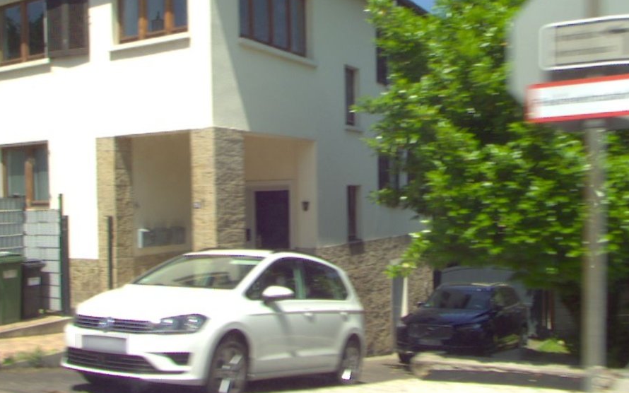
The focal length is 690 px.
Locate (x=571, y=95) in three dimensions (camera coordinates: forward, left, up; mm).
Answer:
(4021, -1422, 541)

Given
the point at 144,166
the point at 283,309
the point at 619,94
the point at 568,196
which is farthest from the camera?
the point at 144,166

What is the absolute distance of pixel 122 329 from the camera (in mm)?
6099

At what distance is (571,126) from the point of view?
411 cm

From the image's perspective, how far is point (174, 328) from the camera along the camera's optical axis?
609cm

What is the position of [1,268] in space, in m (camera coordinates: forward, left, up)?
(10.19, 4.76, -1.06)

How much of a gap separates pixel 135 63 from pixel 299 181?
4.20 metres

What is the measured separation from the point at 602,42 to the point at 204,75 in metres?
7.91

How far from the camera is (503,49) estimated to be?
9355mm

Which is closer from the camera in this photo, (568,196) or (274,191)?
(568,196)

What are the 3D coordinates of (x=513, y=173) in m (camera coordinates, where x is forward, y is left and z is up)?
(8.73, -2.41, 0.27)

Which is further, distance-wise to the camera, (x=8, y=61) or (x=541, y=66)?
(x=8, y=61)

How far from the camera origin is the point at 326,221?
47.0ft

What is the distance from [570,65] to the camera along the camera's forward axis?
4.02 meters

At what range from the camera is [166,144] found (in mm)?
13276

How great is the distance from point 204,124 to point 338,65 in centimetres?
477

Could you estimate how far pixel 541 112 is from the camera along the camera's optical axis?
4.09 metres

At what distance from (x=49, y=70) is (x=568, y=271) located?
31.4 ft

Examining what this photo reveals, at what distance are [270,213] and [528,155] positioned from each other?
773 cm

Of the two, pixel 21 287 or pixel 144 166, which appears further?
pixel 144 166

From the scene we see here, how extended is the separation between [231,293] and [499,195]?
3780 mm

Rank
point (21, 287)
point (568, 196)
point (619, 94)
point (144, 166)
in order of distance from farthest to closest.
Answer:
1. point (144, 166)
2. point (21, 287)
3. point (568, 196)
4. point (619, 94)

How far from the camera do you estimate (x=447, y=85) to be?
32.2ft
